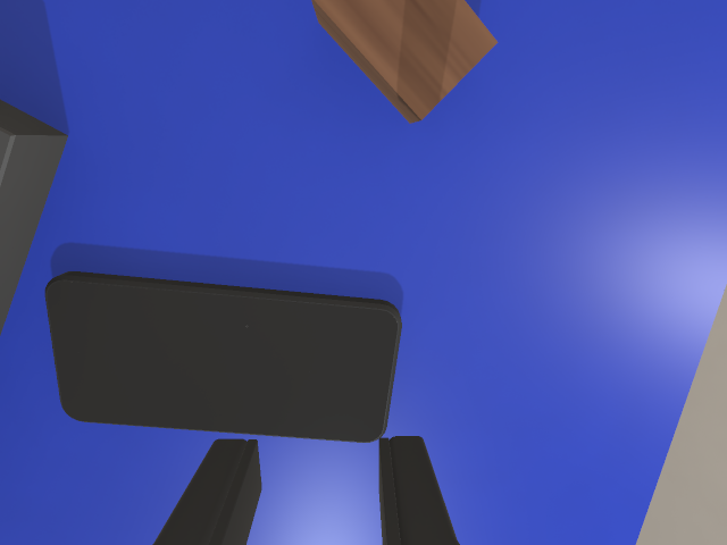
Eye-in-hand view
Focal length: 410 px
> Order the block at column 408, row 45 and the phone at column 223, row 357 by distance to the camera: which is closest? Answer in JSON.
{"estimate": "block"}
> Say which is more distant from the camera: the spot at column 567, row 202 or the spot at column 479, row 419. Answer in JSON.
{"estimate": "spot at column 479, row 419"}
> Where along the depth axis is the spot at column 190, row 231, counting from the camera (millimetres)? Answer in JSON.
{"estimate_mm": 162}
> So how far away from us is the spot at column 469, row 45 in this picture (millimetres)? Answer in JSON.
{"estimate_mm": 118}
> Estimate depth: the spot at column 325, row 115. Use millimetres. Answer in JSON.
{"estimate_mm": 149}
